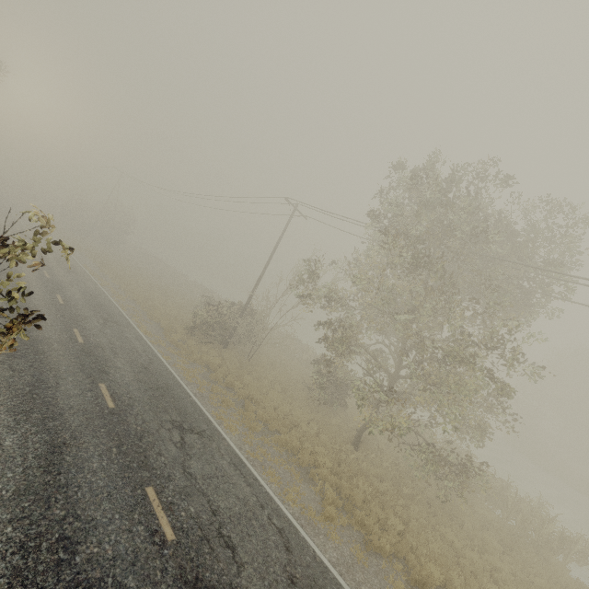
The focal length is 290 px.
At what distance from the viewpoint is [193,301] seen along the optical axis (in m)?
34.6

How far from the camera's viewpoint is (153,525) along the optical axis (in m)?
6.51

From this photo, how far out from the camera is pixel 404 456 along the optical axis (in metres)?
13.6

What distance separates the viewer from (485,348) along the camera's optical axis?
9438mm

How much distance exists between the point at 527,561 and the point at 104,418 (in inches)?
676

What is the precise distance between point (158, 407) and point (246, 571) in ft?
20.7

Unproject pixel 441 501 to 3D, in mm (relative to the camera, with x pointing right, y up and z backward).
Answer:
(6780, -9542, -13602)

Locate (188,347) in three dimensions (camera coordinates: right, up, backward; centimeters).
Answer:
(-695, -346, -1925)

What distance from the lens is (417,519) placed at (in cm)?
1175

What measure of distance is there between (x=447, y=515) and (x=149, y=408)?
42.1 feet

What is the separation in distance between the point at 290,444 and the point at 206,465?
14.9ft

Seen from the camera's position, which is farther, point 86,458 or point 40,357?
point 40,357

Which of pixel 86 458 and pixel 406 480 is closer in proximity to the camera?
pixel 86 458

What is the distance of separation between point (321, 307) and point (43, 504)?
1405cm

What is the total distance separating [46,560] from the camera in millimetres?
5148

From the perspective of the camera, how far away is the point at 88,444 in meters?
7.90

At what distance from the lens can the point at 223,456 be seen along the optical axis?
32.7 feet

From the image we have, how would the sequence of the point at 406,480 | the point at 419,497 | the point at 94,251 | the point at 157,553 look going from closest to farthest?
the point at 157,553
the point at 419,497
the point at 406,480
the point at 94,251

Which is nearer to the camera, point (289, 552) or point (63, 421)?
point (289, 552)

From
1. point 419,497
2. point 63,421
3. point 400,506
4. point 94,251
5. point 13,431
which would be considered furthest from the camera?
point 94,251

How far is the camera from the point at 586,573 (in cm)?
1461
